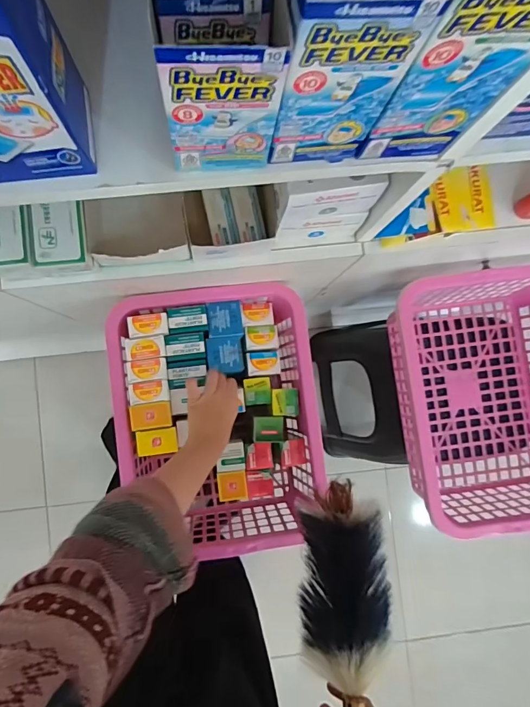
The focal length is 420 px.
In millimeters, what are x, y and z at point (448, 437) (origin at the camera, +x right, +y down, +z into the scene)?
(342, 159, 809)

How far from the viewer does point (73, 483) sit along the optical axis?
3.970ft

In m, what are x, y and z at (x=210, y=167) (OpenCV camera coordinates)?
(-0.046, -0.153, 0.344)

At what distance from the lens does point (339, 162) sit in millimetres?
361

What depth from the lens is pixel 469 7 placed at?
22.0 cm

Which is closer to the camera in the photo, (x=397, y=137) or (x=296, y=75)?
(x=296, y=75)

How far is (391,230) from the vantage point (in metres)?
0.572

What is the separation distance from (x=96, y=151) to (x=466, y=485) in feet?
2.652

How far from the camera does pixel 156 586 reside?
0.313 meters

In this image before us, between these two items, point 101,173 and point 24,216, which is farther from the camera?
point 24,216

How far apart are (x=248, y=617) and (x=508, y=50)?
3.163ft

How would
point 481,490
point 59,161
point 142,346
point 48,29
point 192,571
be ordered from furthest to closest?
point 481,490
point 142,346
point 192,571
point 59,161
point 48,29

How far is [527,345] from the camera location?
0.821m

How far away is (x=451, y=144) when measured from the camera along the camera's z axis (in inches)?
13.87

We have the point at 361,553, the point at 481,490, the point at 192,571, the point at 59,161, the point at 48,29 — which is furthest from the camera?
the point at 481,490

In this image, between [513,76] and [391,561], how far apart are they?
4.139ft

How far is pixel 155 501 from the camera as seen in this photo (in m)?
0.369

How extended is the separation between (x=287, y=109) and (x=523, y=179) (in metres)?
0.485

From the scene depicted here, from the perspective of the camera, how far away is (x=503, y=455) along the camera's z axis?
0.821 m

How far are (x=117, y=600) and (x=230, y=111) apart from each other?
0.329m

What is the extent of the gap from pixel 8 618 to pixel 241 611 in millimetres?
759

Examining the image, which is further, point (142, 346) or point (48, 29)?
point (142, 346)

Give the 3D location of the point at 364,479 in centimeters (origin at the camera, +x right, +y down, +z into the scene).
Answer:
(29.1, 37.7, 126.5)
